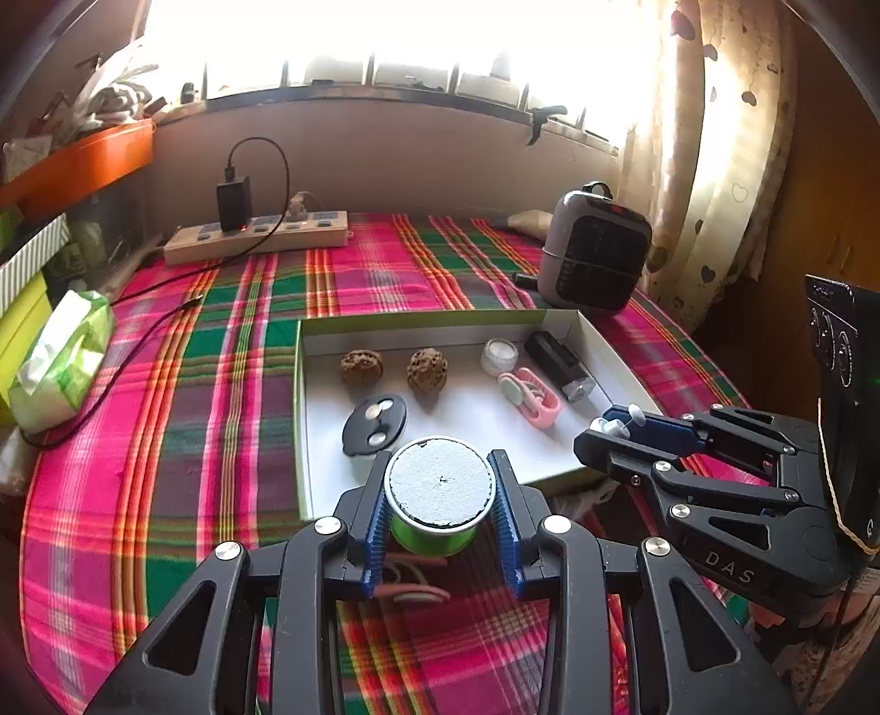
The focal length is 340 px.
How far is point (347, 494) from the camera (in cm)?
9.4
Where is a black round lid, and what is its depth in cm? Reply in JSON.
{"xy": [375, 424], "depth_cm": 18.5}
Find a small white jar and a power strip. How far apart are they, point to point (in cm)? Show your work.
Small white jar: pixel (499, 355), depth ≈ 25.1 cm
Power strip: pixel (256, 237), depth ≈ 34.4 cm
Difference in the image plane ≈ 30.7 cm
Depth difference = 34.4 − 25.1 = 9.3 cm
Total distance = √(difference in the image plane² + depth difference²) = √(30.7² + 9.3²) = 32.1 cm
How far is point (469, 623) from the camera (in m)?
0.133
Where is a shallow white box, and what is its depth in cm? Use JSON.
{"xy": [600, 341], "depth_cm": 26.7}
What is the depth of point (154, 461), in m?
0.155
